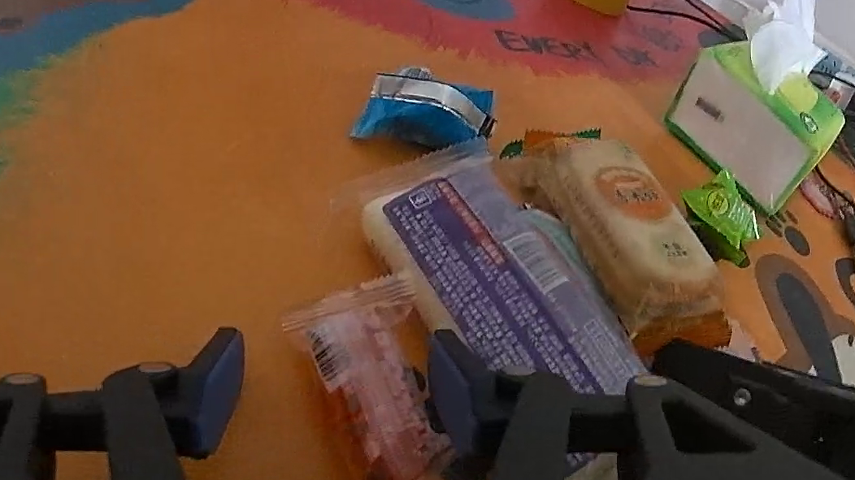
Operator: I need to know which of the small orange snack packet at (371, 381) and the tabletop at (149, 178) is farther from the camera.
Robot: I think the tabletop.
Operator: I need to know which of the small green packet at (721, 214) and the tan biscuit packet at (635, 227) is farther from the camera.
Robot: I think the small green packet.
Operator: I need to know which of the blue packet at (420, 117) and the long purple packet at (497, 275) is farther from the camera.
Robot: I think the blue packet.
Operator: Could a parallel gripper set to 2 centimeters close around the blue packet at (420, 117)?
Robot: No.
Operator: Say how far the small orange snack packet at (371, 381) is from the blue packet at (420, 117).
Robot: About 5.1 inches, straight-line.
